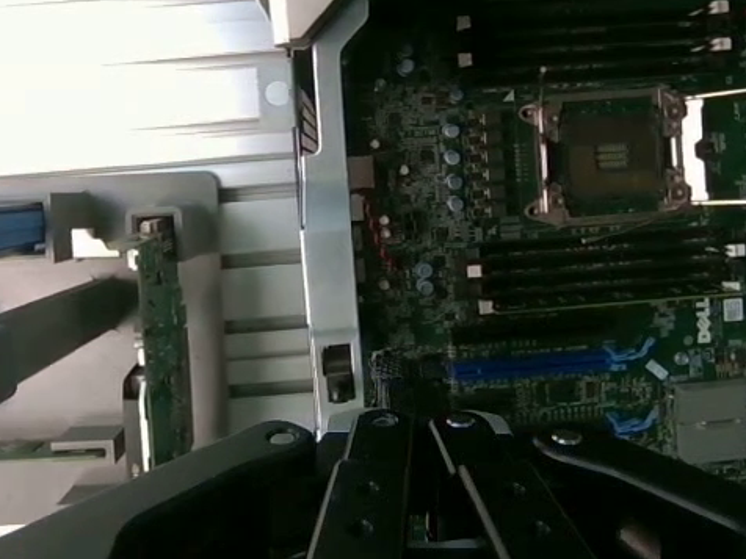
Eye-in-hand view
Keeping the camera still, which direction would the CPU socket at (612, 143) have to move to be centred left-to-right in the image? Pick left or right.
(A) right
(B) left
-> (B) left
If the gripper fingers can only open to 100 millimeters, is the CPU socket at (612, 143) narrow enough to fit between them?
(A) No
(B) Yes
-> (B) Yes
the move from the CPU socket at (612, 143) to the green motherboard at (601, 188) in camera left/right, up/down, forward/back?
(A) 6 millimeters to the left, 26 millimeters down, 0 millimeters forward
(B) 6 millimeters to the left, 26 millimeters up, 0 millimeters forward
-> (A) 6 millimeters to the left, 26 millimeters down, 0 millimeters forward
